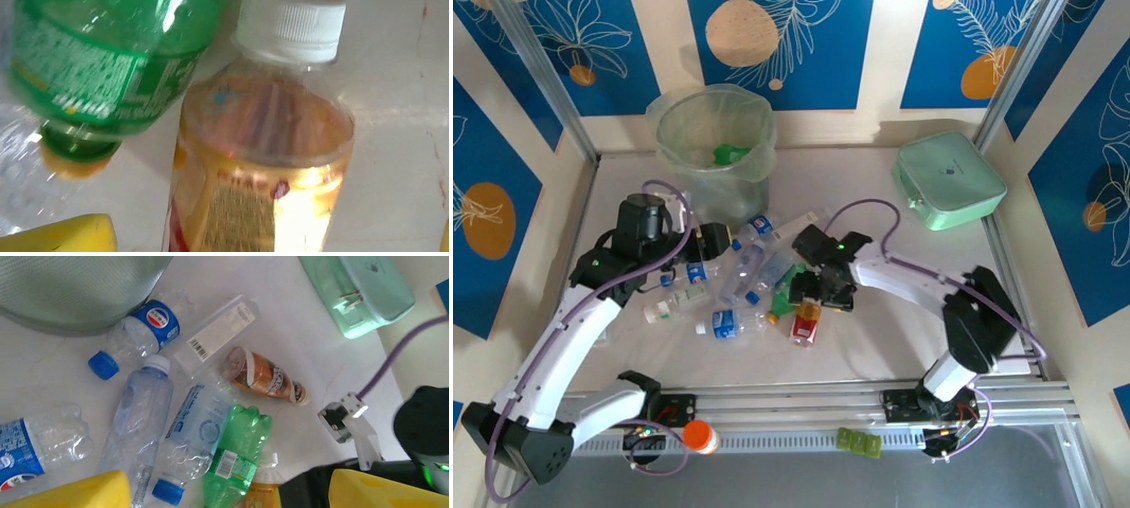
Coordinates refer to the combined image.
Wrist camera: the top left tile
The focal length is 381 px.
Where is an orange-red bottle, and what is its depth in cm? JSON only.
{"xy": [258, 216], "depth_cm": 10.8}
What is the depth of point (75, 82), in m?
0.10
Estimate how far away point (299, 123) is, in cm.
10.9
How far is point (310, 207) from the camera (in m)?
0.11
